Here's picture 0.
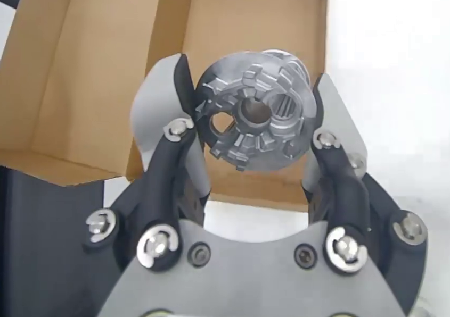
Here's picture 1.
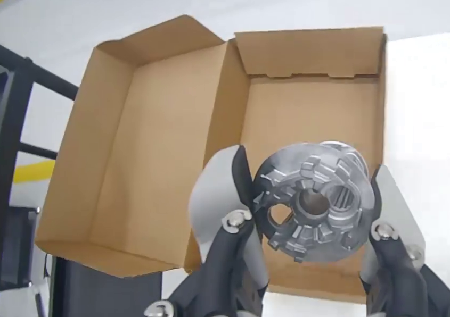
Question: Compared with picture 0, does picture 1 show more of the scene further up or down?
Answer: Up

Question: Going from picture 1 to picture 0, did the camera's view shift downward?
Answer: Yes

